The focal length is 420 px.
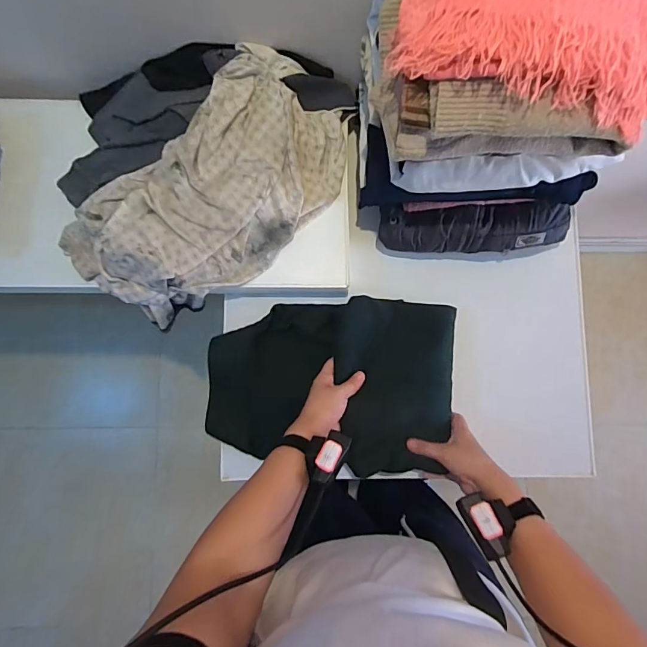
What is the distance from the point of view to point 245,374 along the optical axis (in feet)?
2.13

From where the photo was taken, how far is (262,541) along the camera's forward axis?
41.7 cm

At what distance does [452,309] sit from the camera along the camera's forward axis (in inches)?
25.59

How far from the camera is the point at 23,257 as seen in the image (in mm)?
686

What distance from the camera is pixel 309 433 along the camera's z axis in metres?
0.53

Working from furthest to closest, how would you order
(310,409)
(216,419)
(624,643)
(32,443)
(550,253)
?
(32,443) → (550,253) → (216,419) → (310,409) → (624,643)

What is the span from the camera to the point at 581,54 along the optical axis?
14.35 inches

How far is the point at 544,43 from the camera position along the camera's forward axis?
35.8 cm

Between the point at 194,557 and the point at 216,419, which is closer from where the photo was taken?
the point at 194,557

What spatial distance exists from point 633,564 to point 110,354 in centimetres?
182.7

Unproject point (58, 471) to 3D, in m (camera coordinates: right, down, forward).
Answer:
(-0.883, 0.494, 1.372)

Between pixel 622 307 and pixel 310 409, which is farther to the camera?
pixel 622 307

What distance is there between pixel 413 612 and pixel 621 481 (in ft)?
4.82

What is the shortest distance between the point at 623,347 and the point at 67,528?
195.4 centimetres

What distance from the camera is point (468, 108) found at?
40.5 cm

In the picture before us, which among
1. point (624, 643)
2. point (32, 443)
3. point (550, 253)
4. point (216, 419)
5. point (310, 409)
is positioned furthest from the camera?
point (32, 443)

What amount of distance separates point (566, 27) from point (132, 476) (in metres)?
1.54

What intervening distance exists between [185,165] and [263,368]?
0.31 m

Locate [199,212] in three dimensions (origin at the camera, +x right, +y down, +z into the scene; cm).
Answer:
(-17.7, -15.8, 60.2)

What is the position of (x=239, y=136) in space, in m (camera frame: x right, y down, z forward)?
(-0.121, -0.267, 0.608)

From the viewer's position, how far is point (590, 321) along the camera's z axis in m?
1.39

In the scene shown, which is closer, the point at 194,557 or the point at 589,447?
the point at 194,557

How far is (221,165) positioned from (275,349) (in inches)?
11.17
